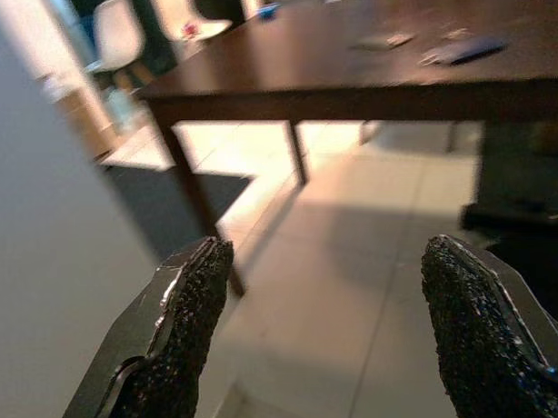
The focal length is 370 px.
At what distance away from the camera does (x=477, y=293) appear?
79 millimetres

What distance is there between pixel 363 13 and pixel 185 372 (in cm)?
101.0

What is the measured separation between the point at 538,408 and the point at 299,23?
104.7cm

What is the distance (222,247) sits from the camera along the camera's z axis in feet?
0.34

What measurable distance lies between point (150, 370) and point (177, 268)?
0.081 ft

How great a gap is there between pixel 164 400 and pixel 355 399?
0.87 metres

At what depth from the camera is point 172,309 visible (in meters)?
0.07

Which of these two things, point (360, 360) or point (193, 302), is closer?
point (193, 302)

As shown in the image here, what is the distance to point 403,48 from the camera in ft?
2.12

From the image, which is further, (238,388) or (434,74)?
(238,388)

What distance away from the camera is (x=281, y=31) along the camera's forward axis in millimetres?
953

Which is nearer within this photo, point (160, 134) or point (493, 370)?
point (493, 370)

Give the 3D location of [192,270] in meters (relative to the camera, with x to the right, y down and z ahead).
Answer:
(-0.020, 0.014, 0.086)

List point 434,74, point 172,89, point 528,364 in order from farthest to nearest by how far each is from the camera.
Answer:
point 172,89
point 434,74
point 528,364

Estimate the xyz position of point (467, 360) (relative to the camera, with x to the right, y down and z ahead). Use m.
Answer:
(0.040, 0.032, 0.078)

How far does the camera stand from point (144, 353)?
65 mm

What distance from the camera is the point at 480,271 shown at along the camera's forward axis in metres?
0.08

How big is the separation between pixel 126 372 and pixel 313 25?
1.00 metres

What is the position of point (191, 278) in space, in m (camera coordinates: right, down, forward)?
(-0.020, 0.016, 0.084)

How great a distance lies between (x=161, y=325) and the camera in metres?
0.07

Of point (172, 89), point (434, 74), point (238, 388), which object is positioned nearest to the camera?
point (434, 74)

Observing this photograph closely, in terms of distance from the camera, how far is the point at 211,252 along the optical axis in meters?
0.10
